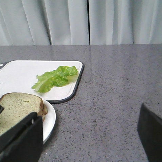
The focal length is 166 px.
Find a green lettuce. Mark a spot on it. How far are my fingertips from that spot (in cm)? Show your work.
Where the fingertips would meet: at (90, 122), depth ≈ 11.7 cm
Green lettuce: at (55, 78), depth ≈ 51.0 cm
Ahead = object depth − fingertip depth = 51.0 − 11.7 = 39.3 cm
Right of the fingertips ≈ -9.8 cm
Down from the fingertips ≈ -2.7 cm
Straight-line distance = √(ahead² + right² + down²) = √(39.3² + (-9.8)² + (-2.7)²) = 40.6 cm
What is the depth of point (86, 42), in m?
0.797
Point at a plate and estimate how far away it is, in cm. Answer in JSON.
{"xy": [49, 118], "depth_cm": 37.2}
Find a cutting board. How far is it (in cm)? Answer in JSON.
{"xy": [13, 76], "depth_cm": 57.2}
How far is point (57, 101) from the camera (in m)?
0.438
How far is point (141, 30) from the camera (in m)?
0.739
